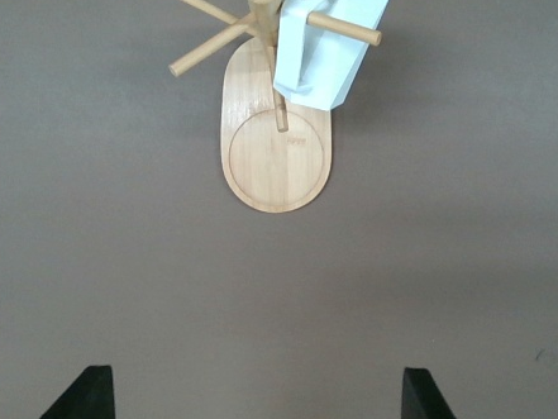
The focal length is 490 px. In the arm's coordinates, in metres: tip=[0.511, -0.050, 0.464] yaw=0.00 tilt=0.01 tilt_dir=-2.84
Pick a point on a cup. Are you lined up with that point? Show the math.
Cup: at (323, 47)
Where the gripper would land: (285, 226)
Gap right in the image ~ 0.037 m
Gap up in the image ~ 0.166 m
Image right, in the arm's axes = (cos(yaw), sin(yaw)) = (cos(0.00), sin(0.00)) = (1.000, 0.000)
Image up, in the arm's axes = (-sin(yaw), cos(yaw)) = (0.000, 1.000)
Move = gap right * image right + gap up * image up = 0.037 * (1.000, 0.000) + 0.166 * (0.000, 1.000) = (0.037, 0.166) m
New position = tip + move = (0.511, -0.050) + (0.037, 0.166) = (0.548, 0.116) m
Length of the move = sqrt(0.037**2 + 0.166**2) = 0.170 m
Lined up (within 0.02 m)? 0.170 >= 0.02, so no
